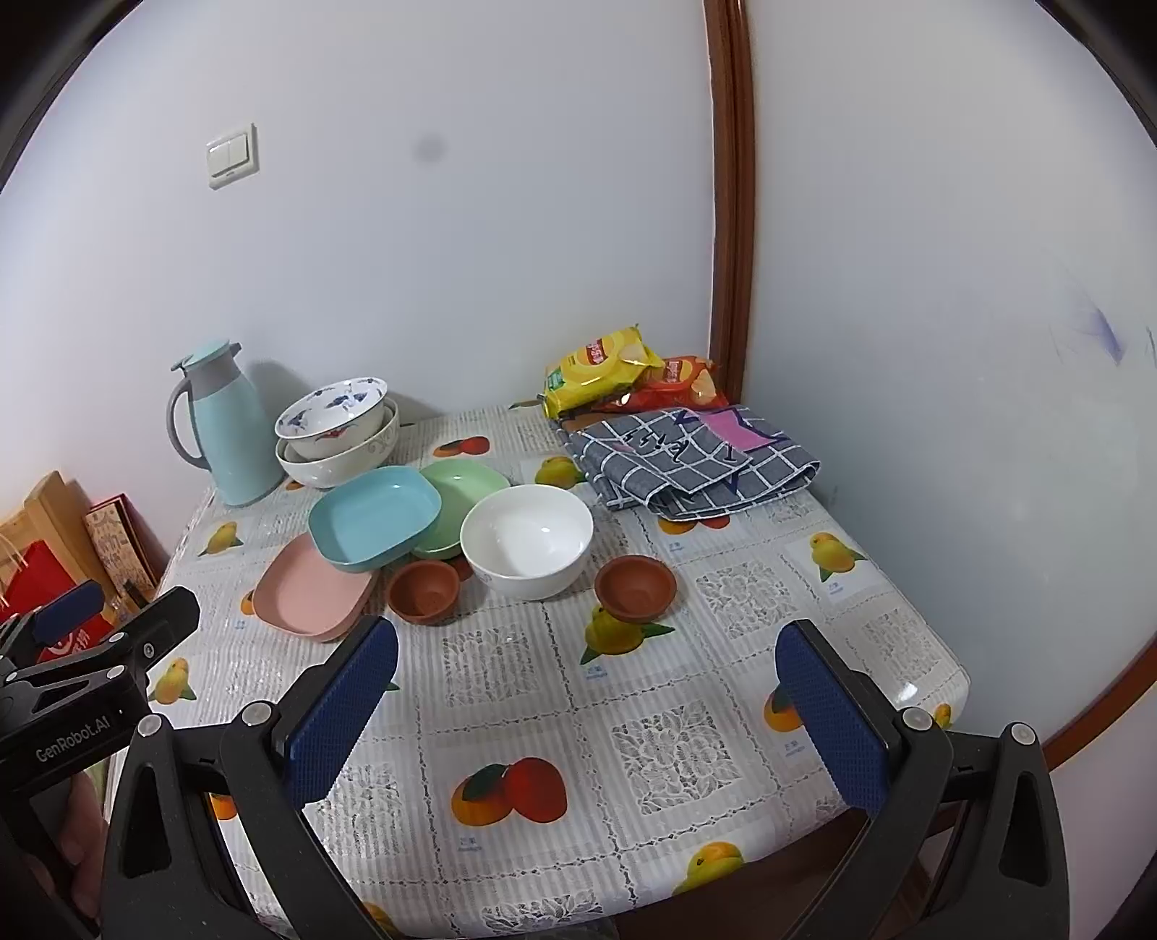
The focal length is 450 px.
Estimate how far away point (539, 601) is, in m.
0.404
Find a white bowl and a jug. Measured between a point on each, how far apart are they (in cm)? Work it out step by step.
White bowl: at (524, 536), depth ≈ 44.9 cm
Jug: at (231, 422), depth ≈ 47.4 cm
Gap across the image ≈ 46.0 cm
Depth gap = 47.4 − 44.9 = 2.5 cm
Total distance = √(gap across the image² + depth gap²) = √(46.0² + 2.5²) = 46.1 cm
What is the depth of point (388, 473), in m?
0.479
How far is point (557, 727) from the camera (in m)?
0.303
